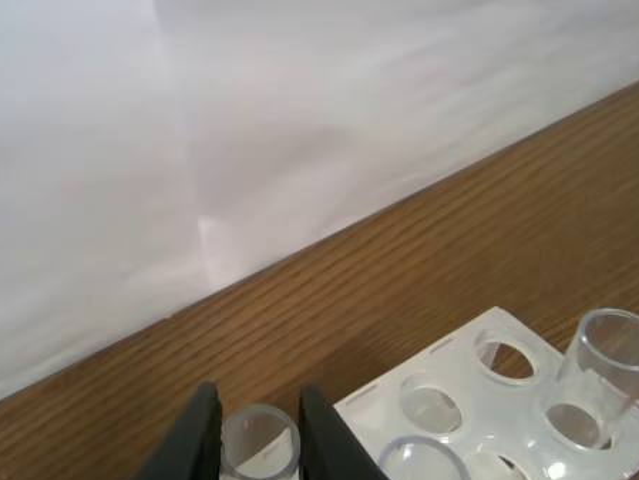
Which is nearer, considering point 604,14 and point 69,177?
point 69,177

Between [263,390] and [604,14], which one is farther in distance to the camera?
[604,14]

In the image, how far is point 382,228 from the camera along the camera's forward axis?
1.108 ft

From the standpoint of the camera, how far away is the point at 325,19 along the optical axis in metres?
0.240

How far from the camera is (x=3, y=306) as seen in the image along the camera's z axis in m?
0.209

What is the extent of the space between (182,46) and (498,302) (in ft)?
0.730

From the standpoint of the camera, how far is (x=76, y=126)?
188 mm

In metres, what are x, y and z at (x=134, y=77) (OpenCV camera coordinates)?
(-0.081, -0.072, 0.194)

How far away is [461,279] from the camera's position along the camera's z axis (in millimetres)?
300

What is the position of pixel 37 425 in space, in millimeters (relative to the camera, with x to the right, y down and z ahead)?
(-148, 98, 223)

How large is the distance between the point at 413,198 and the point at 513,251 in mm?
80

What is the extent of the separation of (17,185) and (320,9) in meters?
0.169

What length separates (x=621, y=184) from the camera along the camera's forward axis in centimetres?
36.9

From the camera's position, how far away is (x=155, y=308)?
10.55 inches

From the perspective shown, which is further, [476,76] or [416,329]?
[476,76]

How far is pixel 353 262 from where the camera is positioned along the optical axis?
1.026 feet

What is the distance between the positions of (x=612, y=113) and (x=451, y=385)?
41.4 centimetres

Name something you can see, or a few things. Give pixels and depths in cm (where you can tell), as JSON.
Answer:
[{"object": "rack", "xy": [480, 400], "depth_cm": 13.6}, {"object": "clear test tube", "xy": [259, 446]}]
